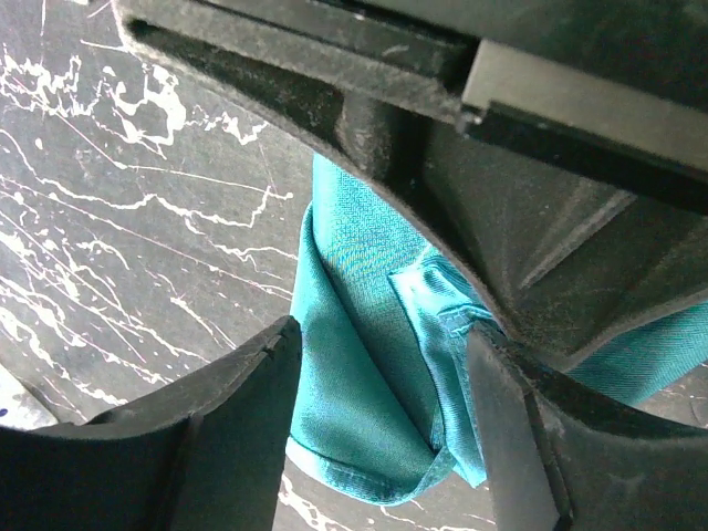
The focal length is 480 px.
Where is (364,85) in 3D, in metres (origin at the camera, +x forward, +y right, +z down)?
(0.061, 0.001, -0.023)

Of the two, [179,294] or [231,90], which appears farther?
[179,294]

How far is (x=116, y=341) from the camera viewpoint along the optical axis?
28.1 cm

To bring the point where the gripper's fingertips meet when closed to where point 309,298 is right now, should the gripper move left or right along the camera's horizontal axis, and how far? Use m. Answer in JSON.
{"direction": "left", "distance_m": 0.023}

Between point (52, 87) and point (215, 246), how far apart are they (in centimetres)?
10.7

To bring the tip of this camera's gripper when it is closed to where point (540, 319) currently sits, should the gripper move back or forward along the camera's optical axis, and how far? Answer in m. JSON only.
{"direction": "back", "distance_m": 0.041}

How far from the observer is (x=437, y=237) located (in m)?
0.092

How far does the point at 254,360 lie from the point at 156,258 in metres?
0.144

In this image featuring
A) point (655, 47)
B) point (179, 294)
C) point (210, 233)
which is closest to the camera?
point (655, 47)

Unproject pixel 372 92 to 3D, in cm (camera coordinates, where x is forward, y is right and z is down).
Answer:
(6.1, 0.2, -2.2)

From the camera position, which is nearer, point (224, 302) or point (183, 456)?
point (183, 456)

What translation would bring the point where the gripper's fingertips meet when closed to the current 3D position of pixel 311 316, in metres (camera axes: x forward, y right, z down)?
(0.006, -0.022, -0.003)

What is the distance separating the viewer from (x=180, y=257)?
22.0cm

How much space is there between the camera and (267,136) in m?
0.169

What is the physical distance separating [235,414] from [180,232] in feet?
0.467

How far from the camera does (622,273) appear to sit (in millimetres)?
90

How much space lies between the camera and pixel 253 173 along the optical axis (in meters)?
0.179

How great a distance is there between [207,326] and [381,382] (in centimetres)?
10.6

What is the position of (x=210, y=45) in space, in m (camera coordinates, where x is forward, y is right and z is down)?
(0.070, -0.021, -0.032)

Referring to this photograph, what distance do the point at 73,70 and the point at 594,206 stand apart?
221 millimetres

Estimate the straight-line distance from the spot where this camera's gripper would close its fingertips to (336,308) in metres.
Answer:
0.016

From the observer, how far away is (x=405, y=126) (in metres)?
0.076

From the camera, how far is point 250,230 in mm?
191

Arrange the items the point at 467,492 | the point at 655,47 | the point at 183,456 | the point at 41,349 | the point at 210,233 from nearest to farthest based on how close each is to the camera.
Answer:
the point at 655,47
the point at 183,456
the point at 467,492
the point at 210,233
the point at 41,349

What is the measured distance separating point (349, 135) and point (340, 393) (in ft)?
0.336

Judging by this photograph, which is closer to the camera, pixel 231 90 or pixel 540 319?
pixel 231 90

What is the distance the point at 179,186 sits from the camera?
0.667 feet
